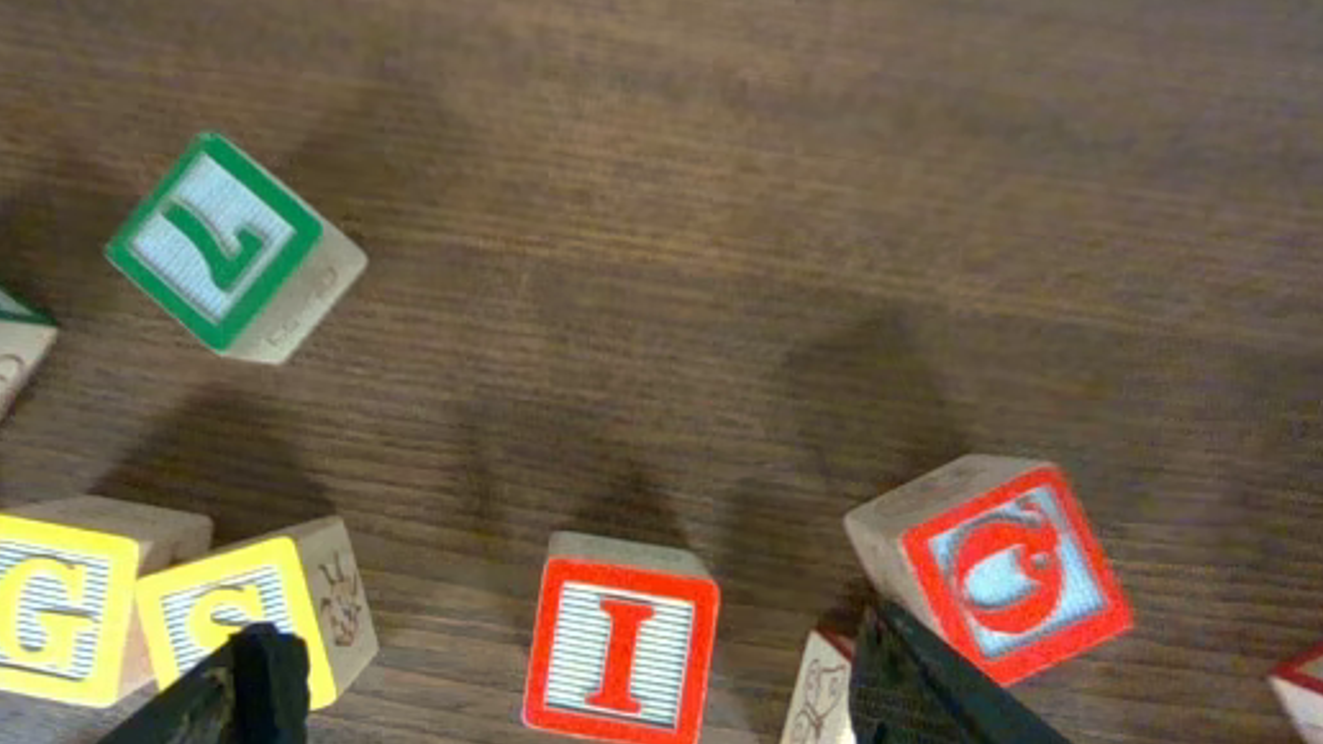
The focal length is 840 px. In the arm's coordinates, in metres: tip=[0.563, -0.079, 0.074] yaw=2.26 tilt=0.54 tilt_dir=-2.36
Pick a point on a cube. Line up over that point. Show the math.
Cube: pixel (632, 591)
Going straight down, the gripper lands at: (558, 592)
Gap right in the image: about 0.012 m
Gap up in the image: about 0.000 m
Image right, in the arm's axes = (cos(yaw), sin(yaw)) = (cos(2.26), sin(2.26)) = (-0.636, 0.772)
Image up, in the arm's axes = (-sin(yaw), cos(yaw)) = (-0.772, -0.636)
Move = gap right * image right + gap up * image up = 0.012 * (-0.636, 0.772) + 0.000 * (-0.772, -0.636) = (-0.008, 0.009) m
Target = tip + move = (0.563, -0.079) + (-0.008, 0.009) = (0.555, -0.070) m
Distance to move = sqrt((-0.008)^2 + 0.009^2) = 0.012 m
Lined up before the move (within 0.02 m)? 0.012 < 0.02, so yes
